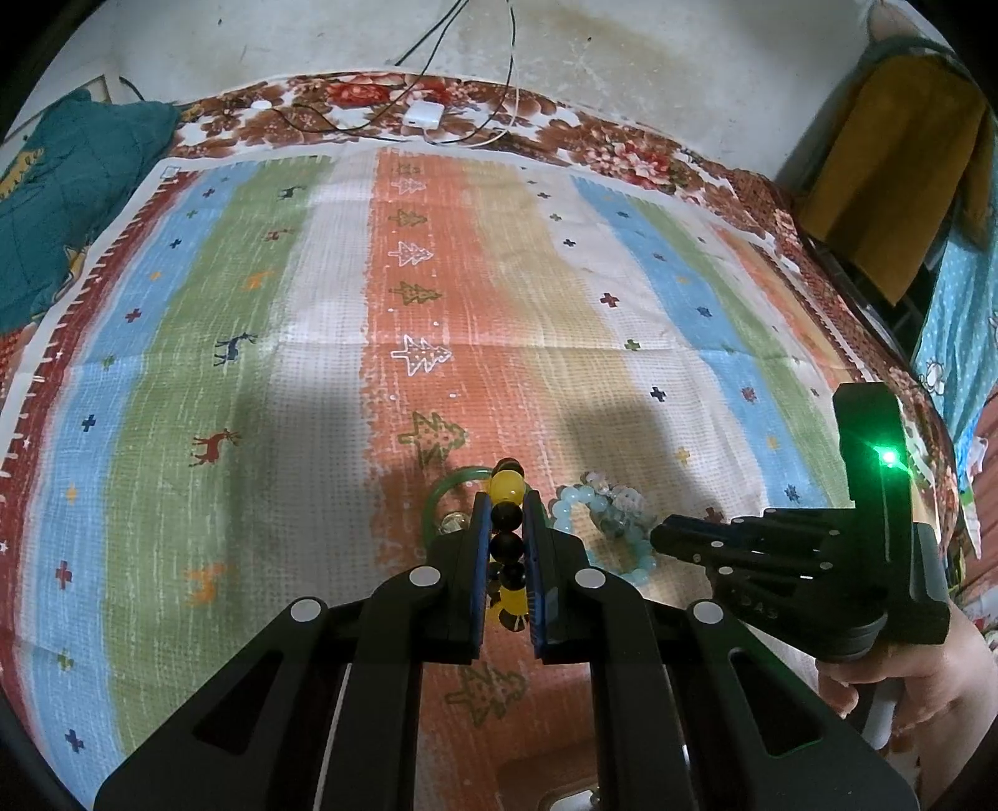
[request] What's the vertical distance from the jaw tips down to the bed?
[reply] The tips are 85 millimeters up.
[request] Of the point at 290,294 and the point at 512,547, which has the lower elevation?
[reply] The point at 290,294 is lower.
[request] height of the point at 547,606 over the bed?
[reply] Its height is 132 millimeters.
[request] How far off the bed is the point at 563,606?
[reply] Its height is 132 millimeters.
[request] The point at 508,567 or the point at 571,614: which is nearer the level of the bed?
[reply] It's the point at 508,567.
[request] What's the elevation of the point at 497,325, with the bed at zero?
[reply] Its height is 0 millimeters.
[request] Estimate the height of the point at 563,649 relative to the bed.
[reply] It's 135 millimeters up.
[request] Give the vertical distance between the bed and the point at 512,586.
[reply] It's 90 millimeters up.
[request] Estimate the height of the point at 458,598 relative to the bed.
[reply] It's 124 millimeters up.
